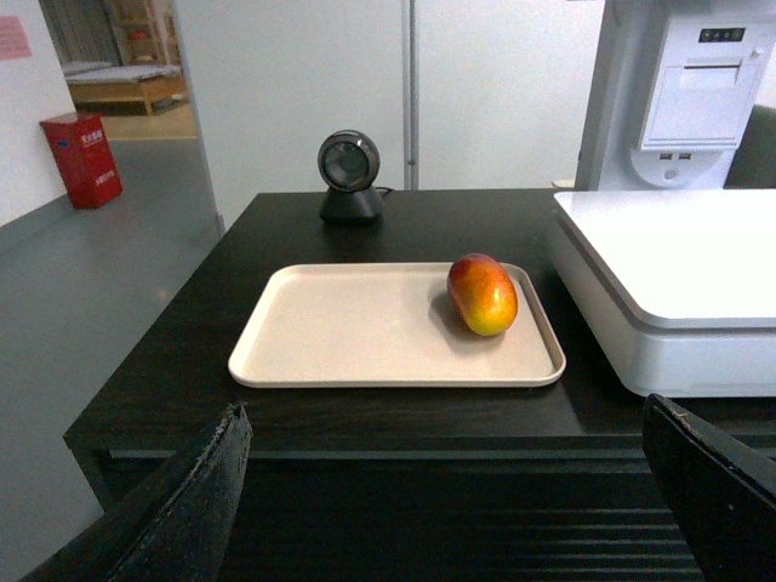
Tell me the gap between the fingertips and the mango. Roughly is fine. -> 365 mm, roughly.
